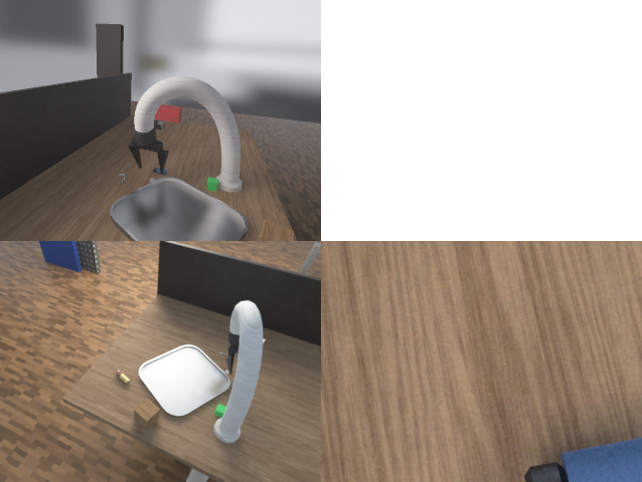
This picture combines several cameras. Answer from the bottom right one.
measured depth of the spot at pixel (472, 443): 6.8 in.
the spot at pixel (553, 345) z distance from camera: 7.0 in.
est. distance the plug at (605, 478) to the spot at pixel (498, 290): 3.2 in.
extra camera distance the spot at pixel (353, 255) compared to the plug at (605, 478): 1.8 in.
